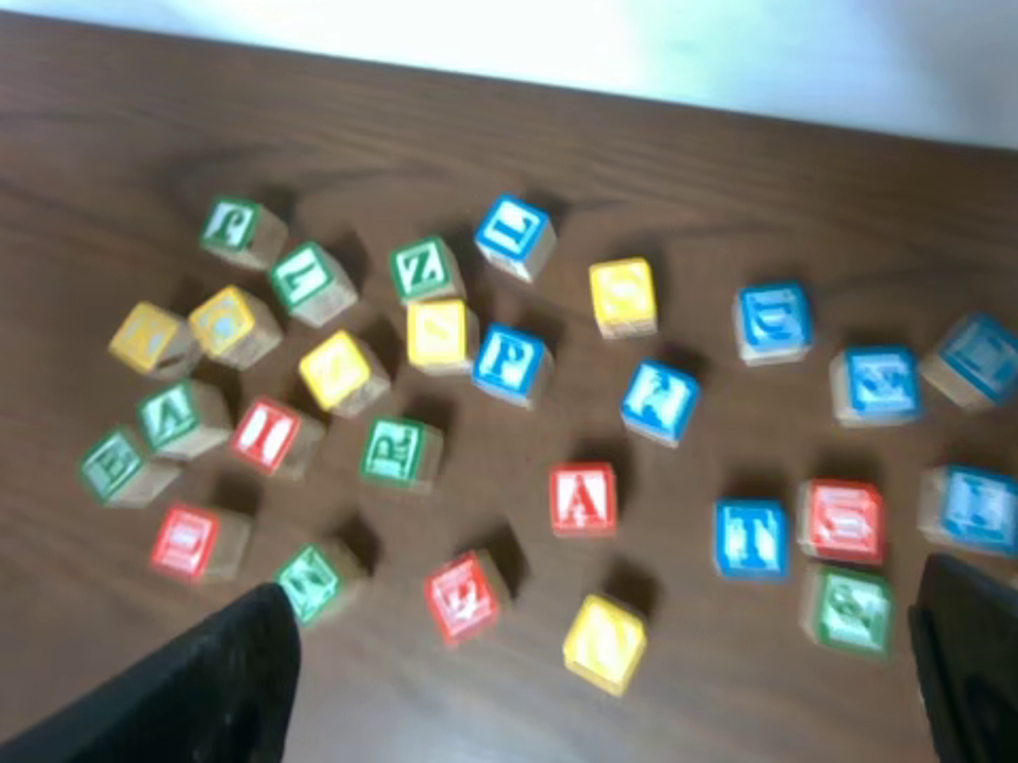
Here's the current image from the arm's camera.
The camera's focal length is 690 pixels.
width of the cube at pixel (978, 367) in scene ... 39 mm
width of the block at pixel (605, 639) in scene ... 33 mm
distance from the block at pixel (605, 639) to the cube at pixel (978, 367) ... 212 mm
